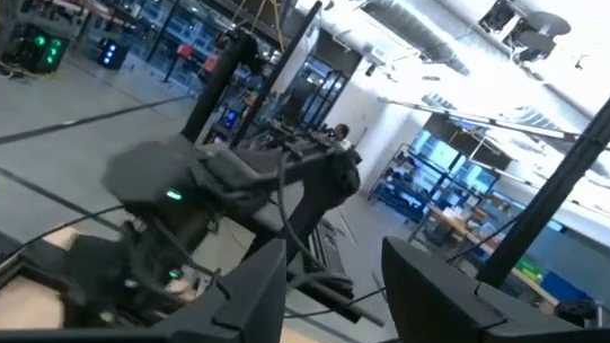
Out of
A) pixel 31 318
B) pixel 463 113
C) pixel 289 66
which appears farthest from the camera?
pixel 463 113

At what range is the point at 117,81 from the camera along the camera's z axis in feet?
16.626

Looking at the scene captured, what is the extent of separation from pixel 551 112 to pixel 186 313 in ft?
16.492

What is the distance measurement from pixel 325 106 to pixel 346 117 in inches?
13.69

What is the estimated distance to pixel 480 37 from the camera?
158.16 inches

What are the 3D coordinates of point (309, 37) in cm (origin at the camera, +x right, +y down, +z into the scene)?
(1.1, -34.7, 96.3)

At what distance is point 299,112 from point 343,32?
122.4 centimetres

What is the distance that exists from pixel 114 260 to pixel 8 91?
3753 millimetres

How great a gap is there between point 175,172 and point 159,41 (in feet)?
18.024

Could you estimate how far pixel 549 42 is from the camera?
2.150 m

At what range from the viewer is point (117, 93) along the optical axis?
486.2cm

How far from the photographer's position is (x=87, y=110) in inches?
146.72

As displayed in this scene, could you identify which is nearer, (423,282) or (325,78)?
(423,282)

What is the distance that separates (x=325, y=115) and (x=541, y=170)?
2934mm

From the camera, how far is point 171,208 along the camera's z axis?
31.4cm

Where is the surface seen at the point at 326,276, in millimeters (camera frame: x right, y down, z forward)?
(58, 290, 995)

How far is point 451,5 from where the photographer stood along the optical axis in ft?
13.018

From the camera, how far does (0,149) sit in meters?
2.308

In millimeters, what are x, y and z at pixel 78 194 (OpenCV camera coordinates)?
(-1486, 151, 2345)

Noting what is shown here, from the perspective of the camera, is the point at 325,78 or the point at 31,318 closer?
the point at 31,318

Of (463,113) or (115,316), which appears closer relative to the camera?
(115,316)

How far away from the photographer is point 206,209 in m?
0.360

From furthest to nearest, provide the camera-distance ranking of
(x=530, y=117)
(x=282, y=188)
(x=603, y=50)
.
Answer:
1. (x=530, y=117)
2. (x=603, y=50)
3. (x=282, y=188)
